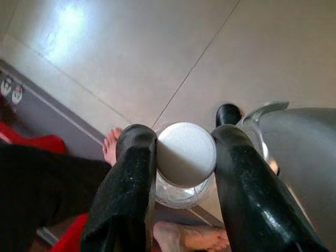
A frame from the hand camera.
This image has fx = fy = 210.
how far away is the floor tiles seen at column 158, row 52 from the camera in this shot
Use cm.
63.1 centimetres
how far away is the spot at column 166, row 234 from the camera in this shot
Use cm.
64.9 centimetres
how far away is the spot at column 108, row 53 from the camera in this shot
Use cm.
66.4 centimetres
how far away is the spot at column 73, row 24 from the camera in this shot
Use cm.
67.7 centimetres
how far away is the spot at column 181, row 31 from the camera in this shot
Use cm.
61.1 centimetres
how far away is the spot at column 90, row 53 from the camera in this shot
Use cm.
67.6 centimetres
